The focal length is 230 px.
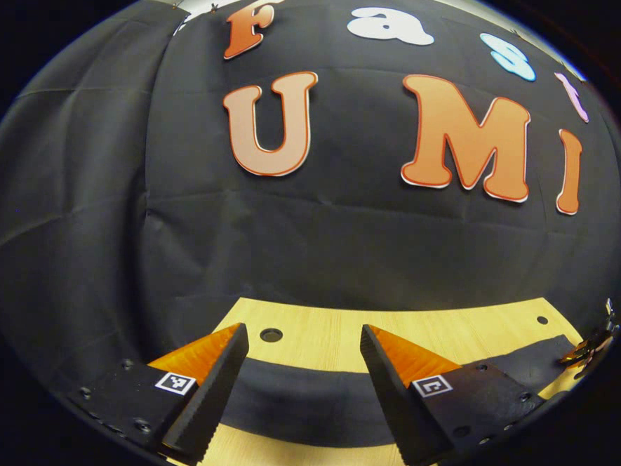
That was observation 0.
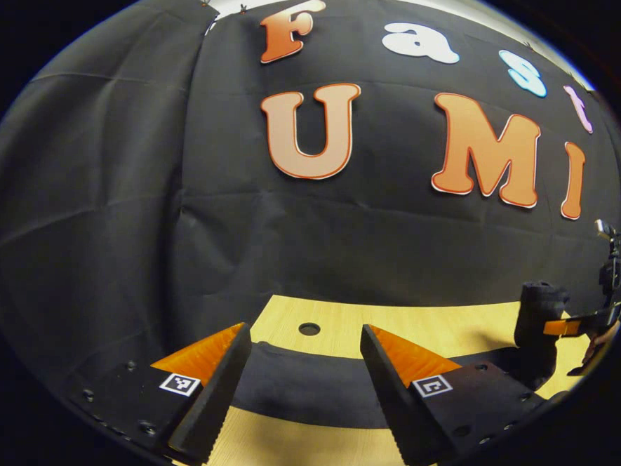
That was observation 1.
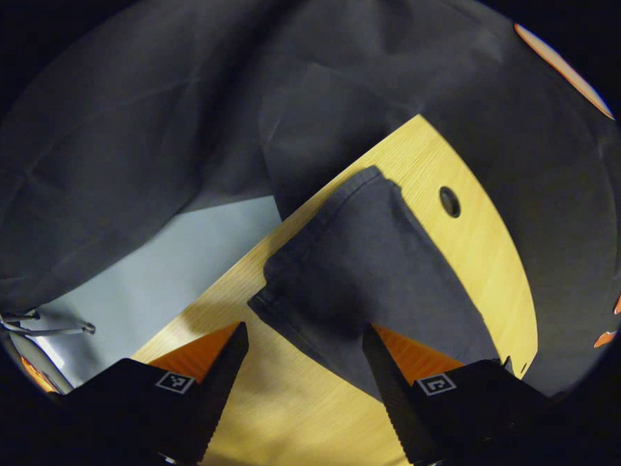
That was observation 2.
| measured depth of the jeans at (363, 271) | 7.6in. |
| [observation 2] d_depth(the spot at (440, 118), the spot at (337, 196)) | 4.8in. |
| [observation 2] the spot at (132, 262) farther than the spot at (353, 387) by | 22.5in. |
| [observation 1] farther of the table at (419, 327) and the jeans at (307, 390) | The table. |
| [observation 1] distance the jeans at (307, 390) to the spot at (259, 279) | 17.8in. |
